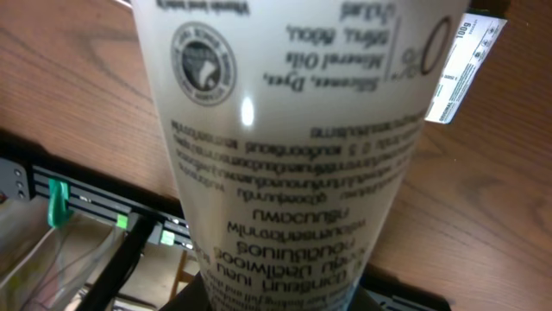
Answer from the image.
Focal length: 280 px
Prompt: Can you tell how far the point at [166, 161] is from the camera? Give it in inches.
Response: 13.2 in

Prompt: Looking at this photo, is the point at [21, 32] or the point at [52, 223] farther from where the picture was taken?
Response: the point at [52, 223]

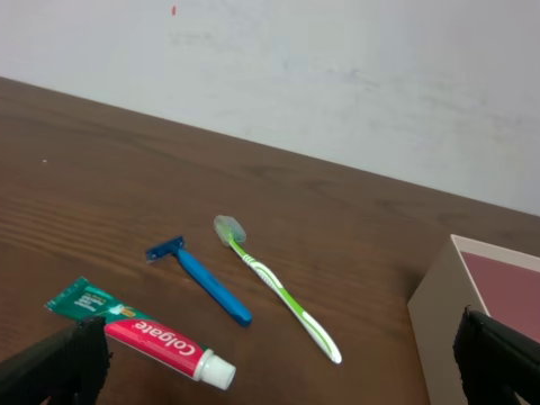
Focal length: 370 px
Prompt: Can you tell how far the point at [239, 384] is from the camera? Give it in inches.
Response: 10.2 in

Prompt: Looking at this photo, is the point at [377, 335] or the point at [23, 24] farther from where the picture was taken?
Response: the point at [23, 24]

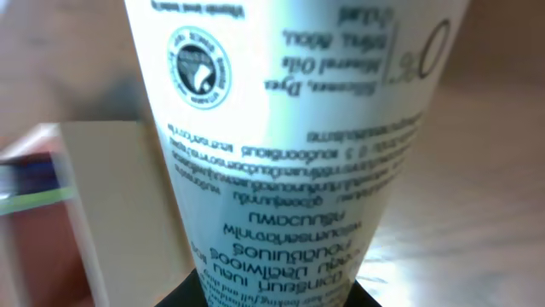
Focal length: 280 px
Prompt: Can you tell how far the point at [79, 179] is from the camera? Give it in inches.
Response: 9.1 in

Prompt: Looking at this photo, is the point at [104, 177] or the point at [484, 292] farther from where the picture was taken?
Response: the point at [104, 177]

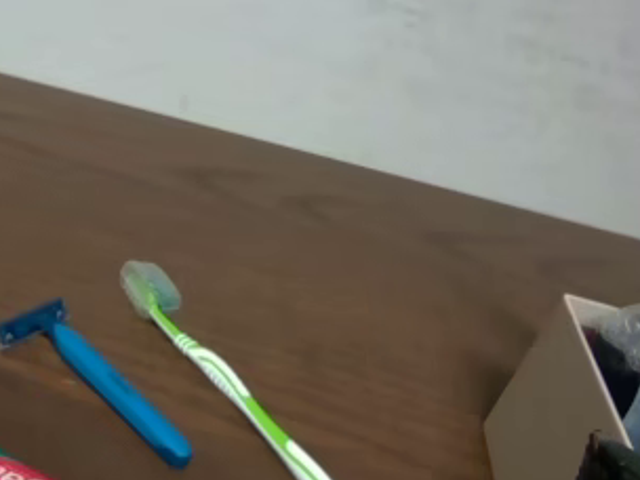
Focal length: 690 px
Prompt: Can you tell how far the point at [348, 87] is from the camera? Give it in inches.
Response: 23.7 in

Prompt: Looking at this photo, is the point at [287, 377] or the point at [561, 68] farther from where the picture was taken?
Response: the point at [561, 68]

